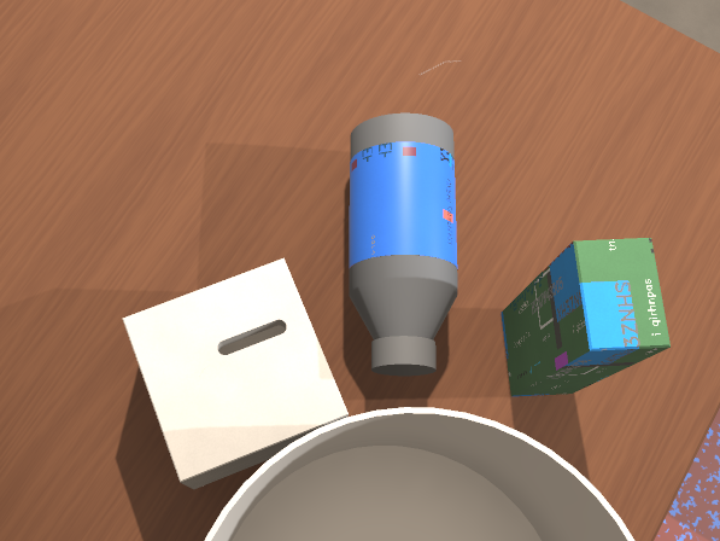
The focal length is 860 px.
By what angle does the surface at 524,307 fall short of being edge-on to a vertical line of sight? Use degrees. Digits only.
0
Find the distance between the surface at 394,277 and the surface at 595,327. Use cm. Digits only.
9.7
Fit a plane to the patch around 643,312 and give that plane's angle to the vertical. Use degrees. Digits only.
90
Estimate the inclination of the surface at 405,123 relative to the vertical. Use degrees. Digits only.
87
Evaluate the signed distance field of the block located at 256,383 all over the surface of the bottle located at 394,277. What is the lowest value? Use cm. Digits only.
2.2
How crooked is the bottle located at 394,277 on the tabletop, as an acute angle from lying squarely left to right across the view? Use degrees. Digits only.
90
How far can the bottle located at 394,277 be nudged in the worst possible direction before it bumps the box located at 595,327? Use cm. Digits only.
2.7
